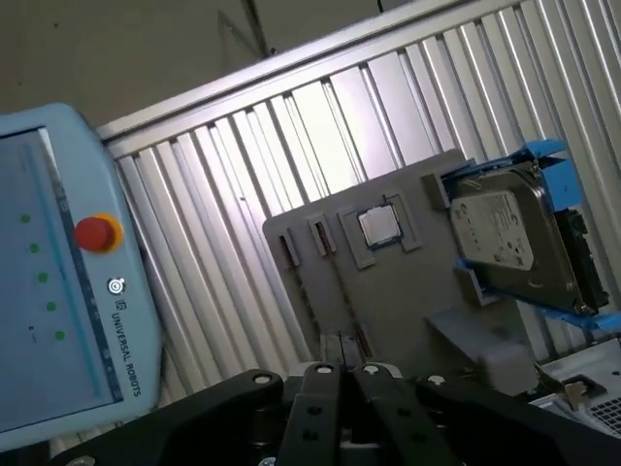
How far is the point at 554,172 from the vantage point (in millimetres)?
217

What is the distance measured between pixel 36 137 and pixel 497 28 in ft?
1.448

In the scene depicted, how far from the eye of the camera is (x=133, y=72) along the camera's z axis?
1147 mm

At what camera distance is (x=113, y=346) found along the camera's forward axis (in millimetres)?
347

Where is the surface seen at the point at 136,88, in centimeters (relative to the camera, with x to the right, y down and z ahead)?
(-52.6, -44.7, 114.4)

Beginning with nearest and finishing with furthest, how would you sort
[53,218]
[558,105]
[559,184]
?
[559,184] → [53,218] → [558,105]

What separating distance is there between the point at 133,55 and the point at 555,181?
4.137 ft

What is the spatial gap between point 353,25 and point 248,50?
2.791ft

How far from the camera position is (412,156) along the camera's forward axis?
37.2 centimetres

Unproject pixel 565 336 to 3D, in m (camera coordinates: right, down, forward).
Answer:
(0.256, 0.100, 0.383)

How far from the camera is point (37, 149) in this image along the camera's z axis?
340mm

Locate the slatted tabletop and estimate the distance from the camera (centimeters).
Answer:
(243, 146), 37.2 centimeters

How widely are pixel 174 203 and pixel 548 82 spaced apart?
38.4 cm

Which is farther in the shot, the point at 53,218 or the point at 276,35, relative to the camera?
the point at 276,35

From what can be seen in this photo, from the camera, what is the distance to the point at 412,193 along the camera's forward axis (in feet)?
1.204

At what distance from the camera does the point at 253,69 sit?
366mm

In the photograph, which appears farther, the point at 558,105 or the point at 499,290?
the point at 558,105

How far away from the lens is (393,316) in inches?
14.68
